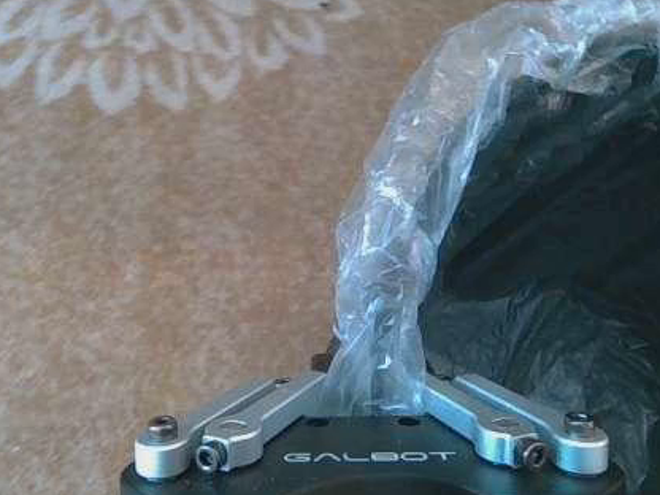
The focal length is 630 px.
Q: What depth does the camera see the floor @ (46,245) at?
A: 443 mm
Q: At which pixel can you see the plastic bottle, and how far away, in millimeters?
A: I don't see the plastic bottle anywhere in the frame.
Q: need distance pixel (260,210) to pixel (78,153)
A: 146 mm
